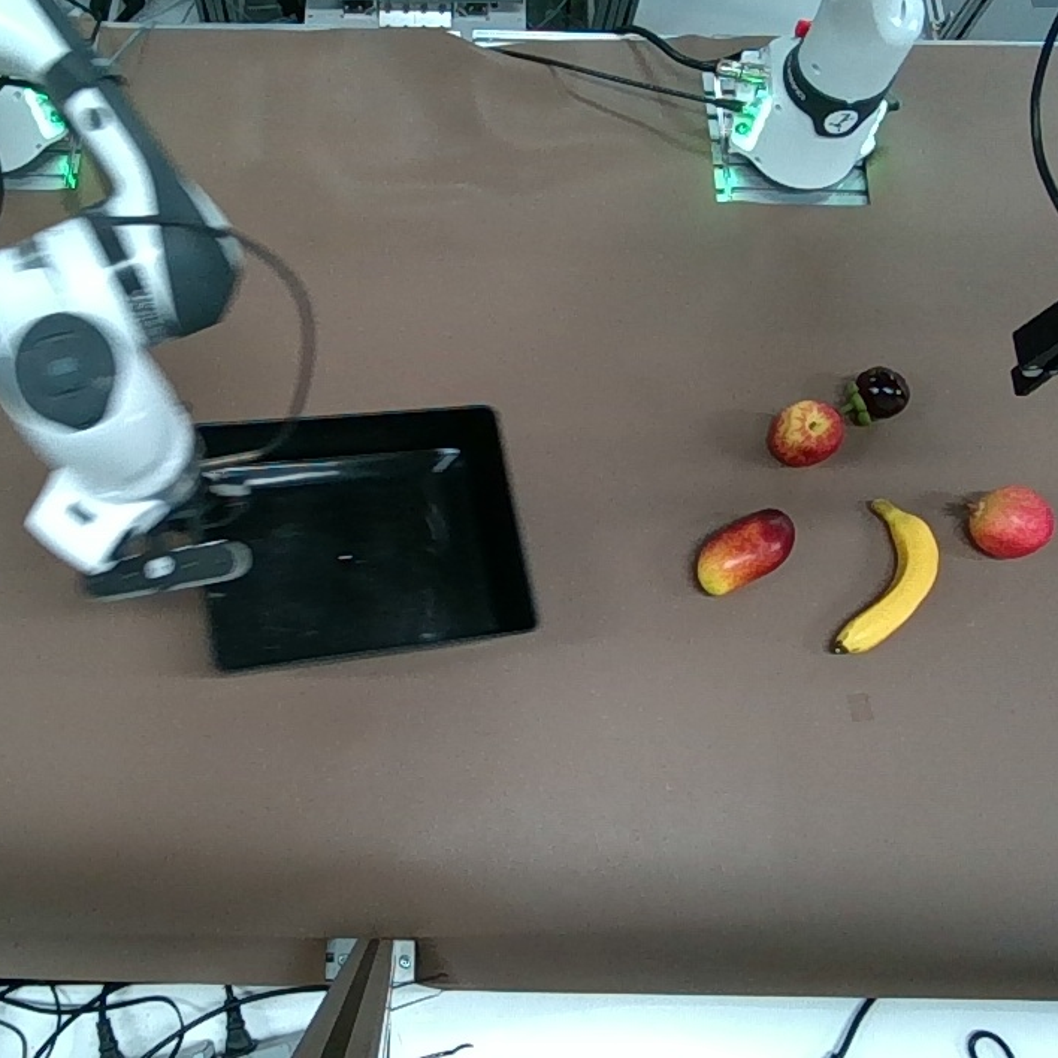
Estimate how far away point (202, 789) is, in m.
1.02
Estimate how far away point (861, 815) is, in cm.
101.0
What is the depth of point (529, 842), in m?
1.00
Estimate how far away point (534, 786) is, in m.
1.02
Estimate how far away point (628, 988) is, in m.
0.96
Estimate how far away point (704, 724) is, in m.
1.04
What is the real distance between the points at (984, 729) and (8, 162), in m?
1.34
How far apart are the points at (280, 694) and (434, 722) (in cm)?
16.8
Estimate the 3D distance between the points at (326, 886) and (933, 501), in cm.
80.4
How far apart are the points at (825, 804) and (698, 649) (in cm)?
20.0
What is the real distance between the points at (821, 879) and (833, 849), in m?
0.03
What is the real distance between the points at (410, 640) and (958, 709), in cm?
59.3
